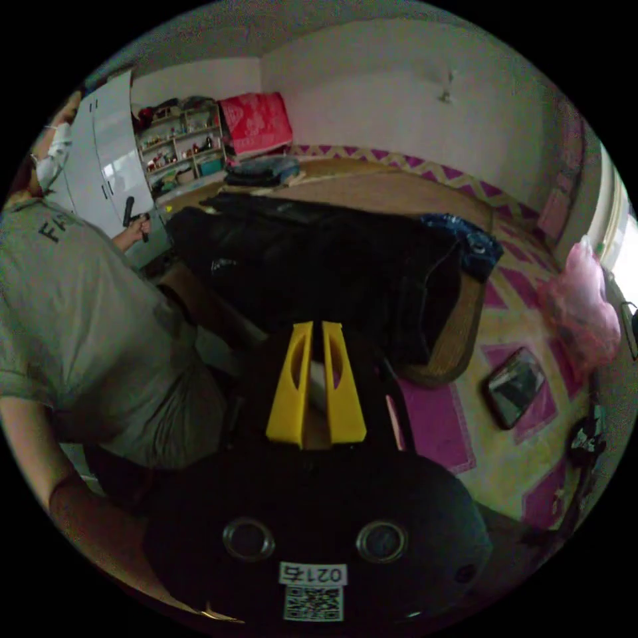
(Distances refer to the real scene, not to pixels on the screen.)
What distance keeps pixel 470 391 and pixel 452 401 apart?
6.3 cm

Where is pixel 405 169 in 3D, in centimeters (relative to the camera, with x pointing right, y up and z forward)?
(128.8, 216.4, 193.7)

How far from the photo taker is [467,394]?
320 mm

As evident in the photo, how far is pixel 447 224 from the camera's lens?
0.653 metres

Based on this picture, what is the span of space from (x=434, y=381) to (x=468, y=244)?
673mm

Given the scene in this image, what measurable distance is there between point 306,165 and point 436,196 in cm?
164.2

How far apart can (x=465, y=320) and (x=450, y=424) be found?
0.958 ft

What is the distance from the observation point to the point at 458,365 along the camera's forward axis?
352 mm

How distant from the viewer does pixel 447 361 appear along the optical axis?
0.361 meters

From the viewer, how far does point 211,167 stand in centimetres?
282.9

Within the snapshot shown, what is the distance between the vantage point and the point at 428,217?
661mm

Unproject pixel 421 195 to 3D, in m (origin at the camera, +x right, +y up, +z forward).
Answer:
(0.939, 1.110, 1.255)

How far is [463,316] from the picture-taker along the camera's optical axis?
43.3 cm

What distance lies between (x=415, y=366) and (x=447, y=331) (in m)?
0.157

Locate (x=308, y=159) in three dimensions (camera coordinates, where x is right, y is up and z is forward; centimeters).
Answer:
(-8.2, 258.0, 232.2)

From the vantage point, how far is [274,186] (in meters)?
1.072

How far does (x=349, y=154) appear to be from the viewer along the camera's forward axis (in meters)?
2.359

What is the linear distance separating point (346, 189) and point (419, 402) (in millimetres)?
1507
